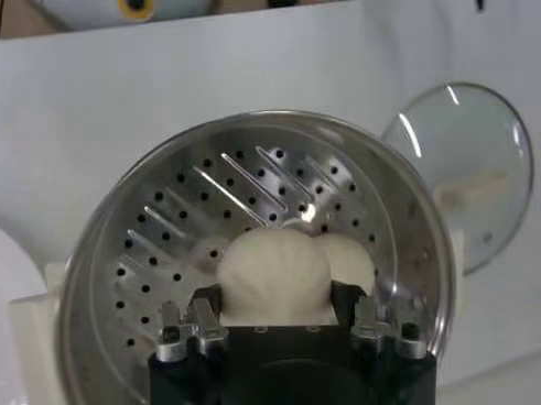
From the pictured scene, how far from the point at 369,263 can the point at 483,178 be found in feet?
0.998

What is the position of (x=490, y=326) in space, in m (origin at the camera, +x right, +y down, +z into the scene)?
(0.367, 0.207, 0.605)

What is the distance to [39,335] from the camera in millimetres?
233

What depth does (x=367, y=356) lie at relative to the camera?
14.7cm

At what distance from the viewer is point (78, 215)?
16.30 inches

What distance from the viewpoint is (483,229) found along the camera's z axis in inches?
22.14

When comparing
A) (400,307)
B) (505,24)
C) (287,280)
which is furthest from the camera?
(505,24)

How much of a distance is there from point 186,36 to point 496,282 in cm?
59.2

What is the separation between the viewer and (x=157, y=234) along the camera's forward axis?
11.67 inches

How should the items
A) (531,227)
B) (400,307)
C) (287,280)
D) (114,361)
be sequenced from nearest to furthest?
(287,280) → (114,361) → (400,307) → (531,227)

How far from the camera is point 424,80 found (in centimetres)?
50.5

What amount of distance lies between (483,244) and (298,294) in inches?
18.25

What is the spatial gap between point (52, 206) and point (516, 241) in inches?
26.52

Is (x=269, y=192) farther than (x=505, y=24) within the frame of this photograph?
No

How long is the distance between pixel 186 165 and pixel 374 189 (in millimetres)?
171

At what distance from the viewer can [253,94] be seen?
447 mm

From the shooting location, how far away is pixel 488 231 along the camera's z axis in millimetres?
566

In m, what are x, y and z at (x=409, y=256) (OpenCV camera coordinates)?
(0.127, 0.050, 0.335)

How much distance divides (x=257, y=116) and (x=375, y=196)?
0.522 ft

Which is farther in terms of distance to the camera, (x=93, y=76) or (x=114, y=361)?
(x=93, y=76)

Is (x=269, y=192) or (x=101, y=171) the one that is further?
(x=101, y=171)

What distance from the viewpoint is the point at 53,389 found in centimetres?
24.1

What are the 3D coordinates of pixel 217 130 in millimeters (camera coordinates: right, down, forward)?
(-34, -46, 231)
